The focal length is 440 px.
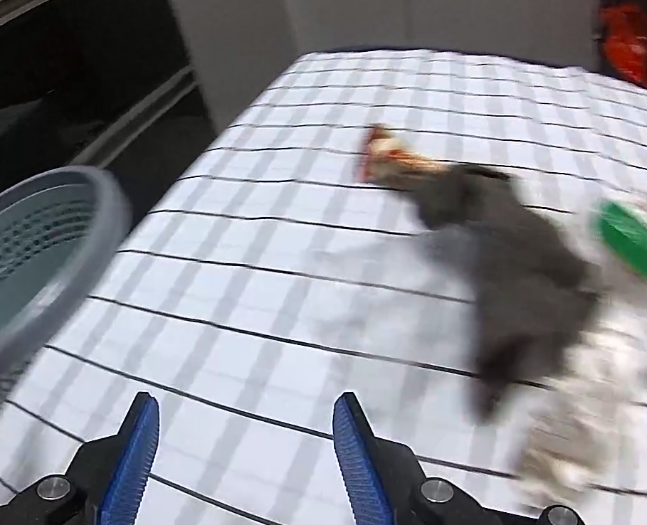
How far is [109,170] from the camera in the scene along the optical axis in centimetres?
64.7

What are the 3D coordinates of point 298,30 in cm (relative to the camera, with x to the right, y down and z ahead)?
(-4.7, -69.1, 117.3)

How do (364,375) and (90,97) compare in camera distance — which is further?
(90,97)

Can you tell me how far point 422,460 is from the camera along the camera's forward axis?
177 millimetres

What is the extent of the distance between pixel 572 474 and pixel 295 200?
254 millimetres

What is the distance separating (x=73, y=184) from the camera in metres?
0.392

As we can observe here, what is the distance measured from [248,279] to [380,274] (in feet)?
0.268

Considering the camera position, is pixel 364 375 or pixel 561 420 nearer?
pixel 561 420

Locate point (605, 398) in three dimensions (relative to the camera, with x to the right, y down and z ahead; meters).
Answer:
(0.101, 0.043, 0.125)

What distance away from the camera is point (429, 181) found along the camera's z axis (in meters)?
0.239

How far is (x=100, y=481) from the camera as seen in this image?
71mm

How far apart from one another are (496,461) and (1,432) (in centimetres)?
27.9

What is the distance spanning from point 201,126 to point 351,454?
2.892 feet

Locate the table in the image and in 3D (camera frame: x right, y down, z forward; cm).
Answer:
[243, 246], at (-5.4, -1.1, 29.3)

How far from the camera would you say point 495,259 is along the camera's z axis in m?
0.190

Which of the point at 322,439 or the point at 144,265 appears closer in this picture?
the point at 322,439

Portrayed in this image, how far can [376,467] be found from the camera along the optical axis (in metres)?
0.086

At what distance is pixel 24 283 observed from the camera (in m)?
0.436

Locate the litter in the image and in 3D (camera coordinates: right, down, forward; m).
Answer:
(527,283), at (0.094, 0.007, 0.186)
